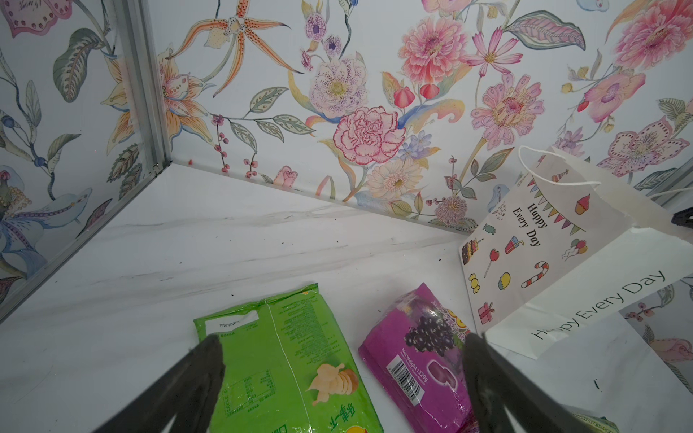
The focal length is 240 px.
what is distance of point (212, 130) to the camera -> Around 20.8 inches.
what is distance of point (591, 76) to the camera -> 19.1 inches or so.
Tell me if point (603, 385) is farther away than point (92, 307). -> Yep.
does point (598, 53) exceed 10 inches in distance from the camera -> Yep.
Looking at this photo, what's the depth of point (450, 145)? -> It's roughly 22.2 inches from the lens.
Let me know the depth of point (261, 101). -> I'd estimate 19.6 inches.
